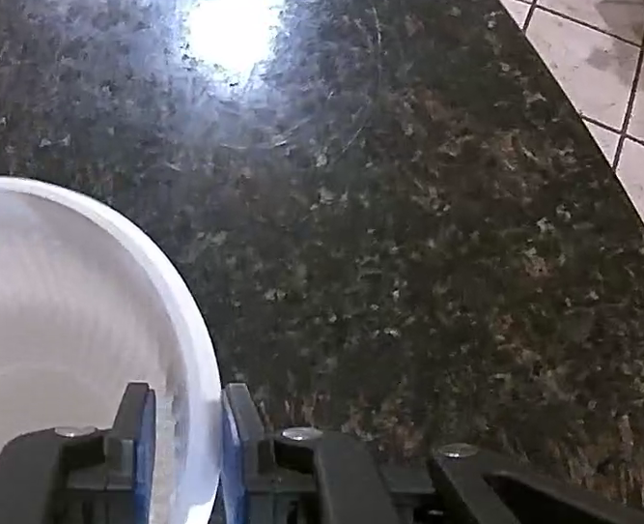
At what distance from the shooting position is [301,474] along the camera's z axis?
0.329ft

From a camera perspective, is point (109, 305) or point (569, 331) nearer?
point (109, 305)

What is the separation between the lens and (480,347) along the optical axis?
0.825 feet

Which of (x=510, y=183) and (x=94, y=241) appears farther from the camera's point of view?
(x=510, y=183)

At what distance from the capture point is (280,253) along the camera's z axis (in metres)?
0.270

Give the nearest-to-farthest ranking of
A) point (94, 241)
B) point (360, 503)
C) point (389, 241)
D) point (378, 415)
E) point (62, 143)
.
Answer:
point (360, 503) < point (94, 241) < point (378, 415) < point (389, 241) < point (62, 143)

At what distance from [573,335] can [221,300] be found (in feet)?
0.427

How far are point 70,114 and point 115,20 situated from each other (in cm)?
6.1

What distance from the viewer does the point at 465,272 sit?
0.871 ft

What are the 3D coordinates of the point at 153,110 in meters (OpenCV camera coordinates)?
(-0.073, -0.066, 0.304)

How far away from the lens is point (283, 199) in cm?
28.1

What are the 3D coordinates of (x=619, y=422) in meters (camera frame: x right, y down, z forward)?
(0.107, 0.056, 0.237)

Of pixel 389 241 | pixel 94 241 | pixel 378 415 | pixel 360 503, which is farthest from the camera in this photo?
pixel 389 241

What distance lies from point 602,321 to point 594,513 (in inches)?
7.59

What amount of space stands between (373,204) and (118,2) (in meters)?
0.173

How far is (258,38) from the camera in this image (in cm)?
32.2

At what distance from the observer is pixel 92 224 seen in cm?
15.8

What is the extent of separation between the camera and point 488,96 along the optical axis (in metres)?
0.303

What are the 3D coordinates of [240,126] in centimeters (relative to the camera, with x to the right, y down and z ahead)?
(-3.3, -5.7, 29.8)

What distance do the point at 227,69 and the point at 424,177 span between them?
102 millimetres

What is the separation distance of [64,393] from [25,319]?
22 mm

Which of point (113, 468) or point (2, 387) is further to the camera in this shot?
point (2, 387)

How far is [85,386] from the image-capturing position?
17.5cm
